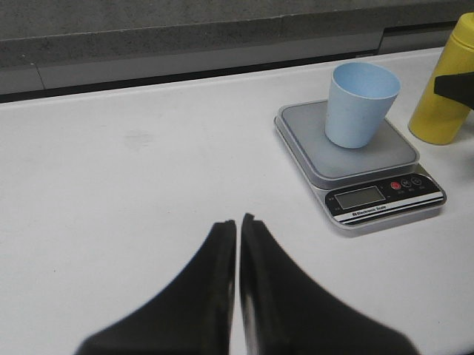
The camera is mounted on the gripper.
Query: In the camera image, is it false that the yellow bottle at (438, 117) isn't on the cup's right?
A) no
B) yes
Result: B)
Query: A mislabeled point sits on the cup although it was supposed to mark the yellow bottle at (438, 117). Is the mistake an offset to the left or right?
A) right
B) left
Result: B)
